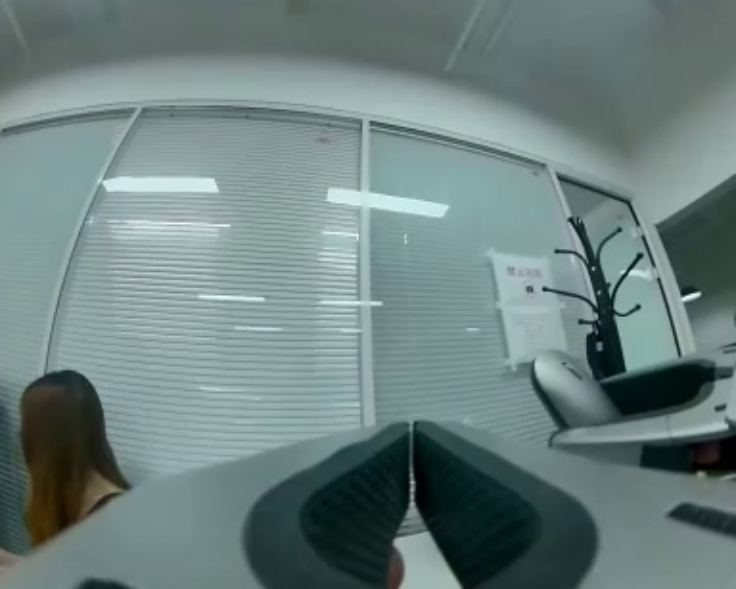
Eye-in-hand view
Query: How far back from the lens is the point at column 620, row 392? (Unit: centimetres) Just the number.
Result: 16.0
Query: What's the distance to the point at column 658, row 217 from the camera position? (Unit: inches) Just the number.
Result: 54.9
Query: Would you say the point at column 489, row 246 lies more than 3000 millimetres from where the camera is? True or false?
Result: False.
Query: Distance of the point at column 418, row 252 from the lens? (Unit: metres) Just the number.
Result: 1.023
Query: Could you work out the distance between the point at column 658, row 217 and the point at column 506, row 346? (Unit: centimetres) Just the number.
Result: 174.2
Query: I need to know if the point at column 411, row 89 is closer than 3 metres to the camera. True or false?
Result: True.
